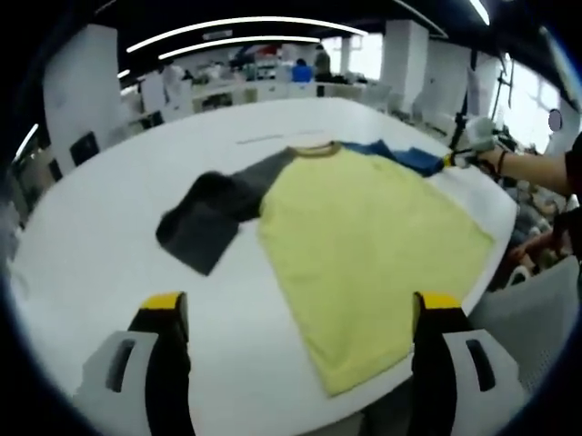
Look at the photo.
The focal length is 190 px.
Judging from the image, how far is the spot at column 324, row 185 from the spot at column 306, row 334? Use millimeters.
=> About 236 mm apart.
I want to know how far the spot at column 306, row 342 is from the spot at column 187, row 212. Use millimeters.
=> The distance is about 233 mm.
Which of the spot at column 160, row 251 or the spot at column 306, row 334 is the shorter distance from the camera?
=> It's the spot at column 306, row 334.
